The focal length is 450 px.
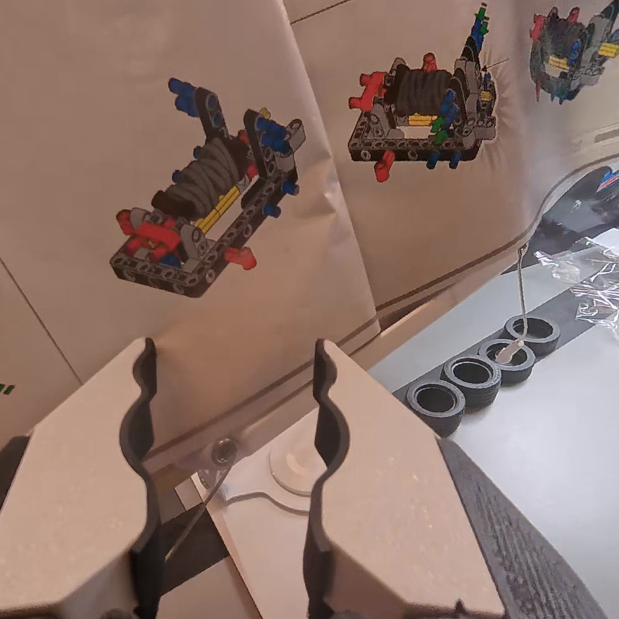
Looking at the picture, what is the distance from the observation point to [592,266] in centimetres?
51.2

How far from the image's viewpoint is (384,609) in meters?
0.061

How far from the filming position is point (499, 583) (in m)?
0.065

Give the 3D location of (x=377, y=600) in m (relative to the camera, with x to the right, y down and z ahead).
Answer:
(0.010, 0.043, 0.061)

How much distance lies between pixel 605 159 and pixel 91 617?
32.6cm

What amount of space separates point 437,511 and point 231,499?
26.3 cm

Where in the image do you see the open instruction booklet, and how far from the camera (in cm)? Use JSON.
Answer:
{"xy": [107, 82], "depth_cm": 13.0}

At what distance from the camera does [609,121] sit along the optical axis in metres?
0.283

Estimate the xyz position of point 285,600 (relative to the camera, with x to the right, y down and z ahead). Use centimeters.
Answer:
(-1.5, 17.8, 24.7)

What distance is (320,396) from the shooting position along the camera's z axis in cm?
12.3

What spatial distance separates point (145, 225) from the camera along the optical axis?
139 mm

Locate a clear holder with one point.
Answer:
(281, 532)

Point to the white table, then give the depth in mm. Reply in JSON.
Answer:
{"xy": [598, 515], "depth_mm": 301}

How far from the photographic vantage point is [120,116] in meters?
0.133

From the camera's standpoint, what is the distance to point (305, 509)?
11.54 inches

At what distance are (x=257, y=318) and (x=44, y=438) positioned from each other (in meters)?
0.091
